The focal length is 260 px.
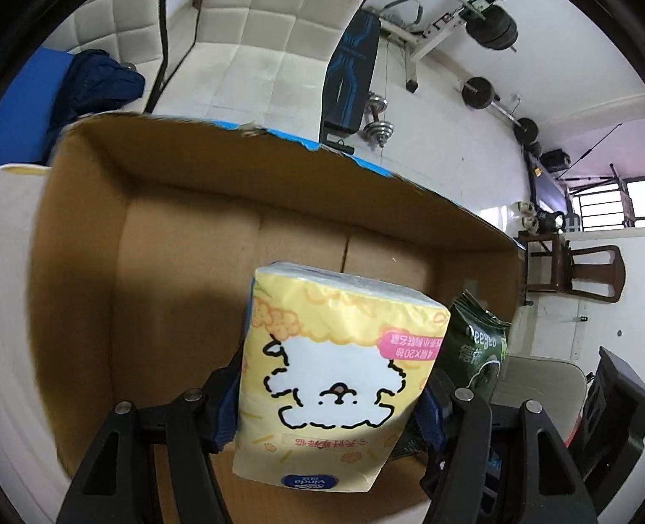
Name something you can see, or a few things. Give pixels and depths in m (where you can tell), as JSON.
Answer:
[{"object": "yellow tissue pack", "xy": [337, 376], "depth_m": 0.074}, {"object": "green pouch", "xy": [476, 355], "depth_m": 0.123}, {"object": "open cardboard box", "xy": [73, 284]}, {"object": "wooden chair", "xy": [577, 271]}]

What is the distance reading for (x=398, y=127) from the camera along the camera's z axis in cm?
116.9

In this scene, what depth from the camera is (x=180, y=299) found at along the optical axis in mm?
167

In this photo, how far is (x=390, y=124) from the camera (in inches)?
40.52

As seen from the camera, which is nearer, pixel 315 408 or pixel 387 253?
pixel 315 408

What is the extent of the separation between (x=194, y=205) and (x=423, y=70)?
6.123 feet

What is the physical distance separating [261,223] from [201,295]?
69mm

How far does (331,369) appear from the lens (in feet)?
0.24

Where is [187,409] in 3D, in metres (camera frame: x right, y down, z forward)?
(-0.043, 0.046, 0.063)

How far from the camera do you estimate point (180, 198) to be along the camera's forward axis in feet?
0.54

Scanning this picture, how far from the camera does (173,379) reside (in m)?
0.16

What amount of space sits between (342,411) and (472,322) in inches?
4.04

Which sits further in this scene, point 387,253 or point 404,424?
point 387,253

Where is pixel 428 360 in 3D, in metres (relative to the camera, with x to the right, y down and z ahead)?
(0.037, 0.034, 0.079)

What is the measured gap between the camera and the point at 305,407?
2.93 inches

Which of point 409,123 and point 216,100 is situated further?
point 409,123

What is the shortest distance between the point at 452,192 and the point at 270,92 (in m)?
1.15

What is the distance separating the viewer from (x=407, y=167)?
1.17 meters
